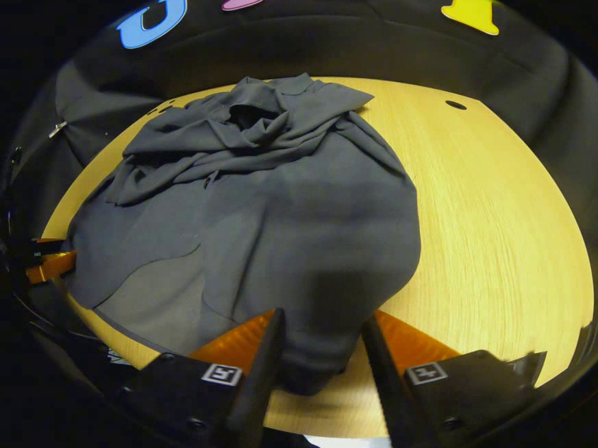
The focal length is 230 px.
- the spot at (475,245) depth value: 16.2 centimetres
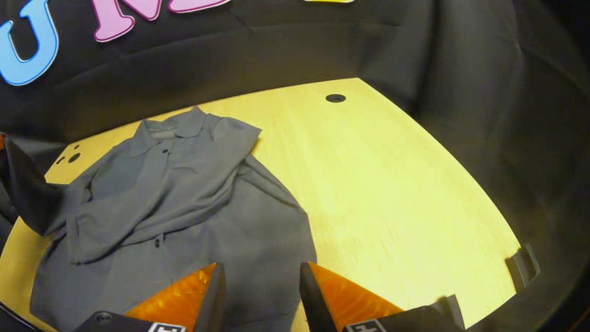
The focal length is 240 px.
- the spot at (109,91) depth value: 50.8 centimetres
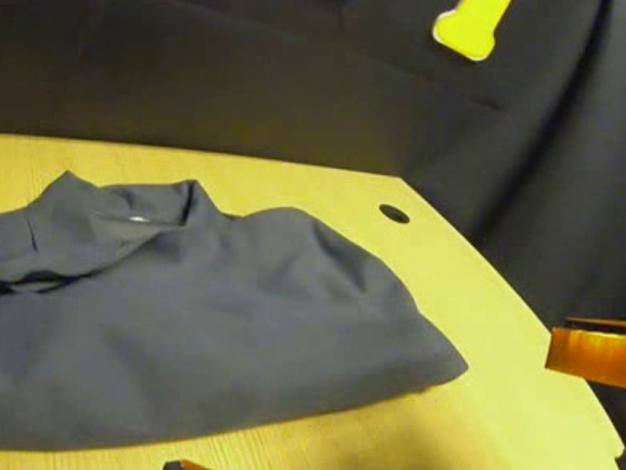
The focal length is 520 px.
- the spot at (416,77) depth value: 77.3 centimetres
